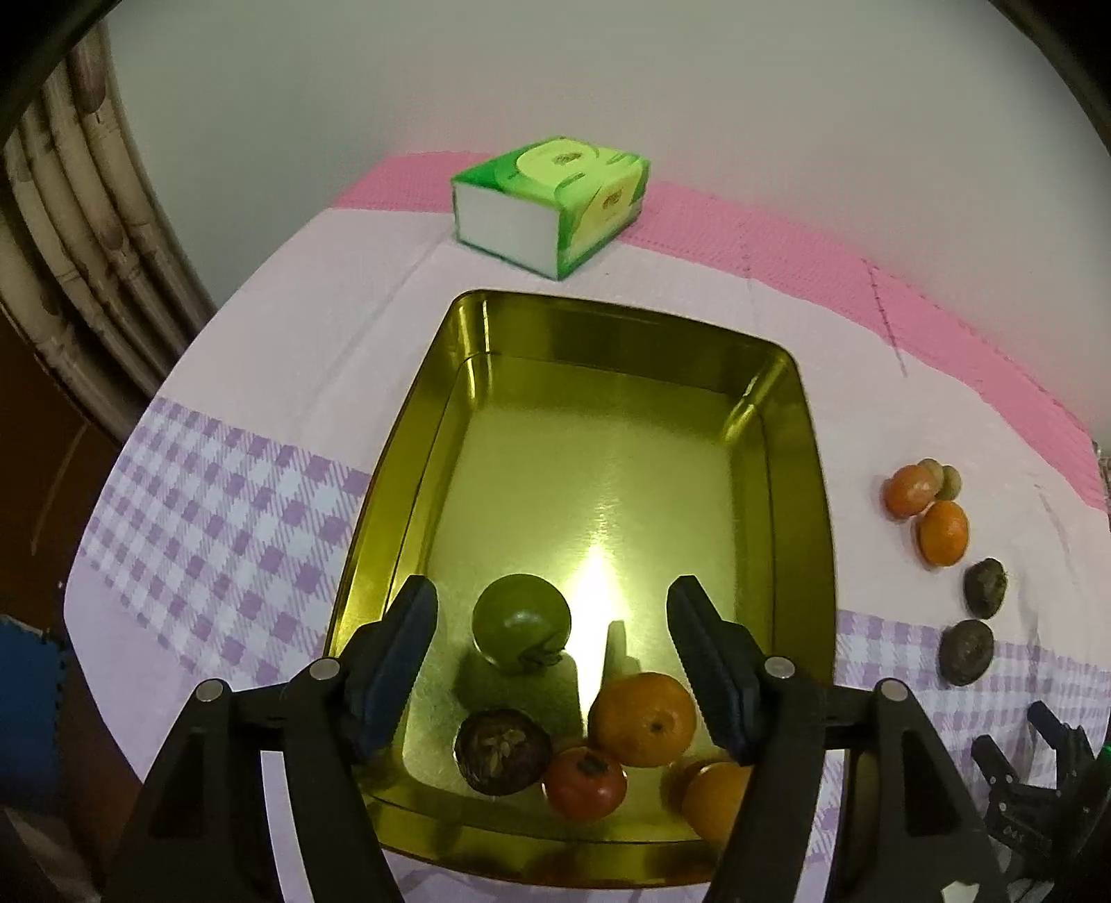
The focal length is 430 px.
How must the red tomato near column 584, row 782 translate in the camera frame (left/right, up/down, forward/back) to arrive where the orange near column 642, row 716 is? A rough figure will do.
Answer: 2 centimetres right, 2 centimetres up, 1 centimetre forward
Fingers open to 6 centimetres. Is the green tomato near column 522, row 619 too wide for them?
Answer: Nope
Toward the green tomato near column 522, row 619 in the image: is the red tomato near column 584, row 782 moved up or down?
Answer: Up
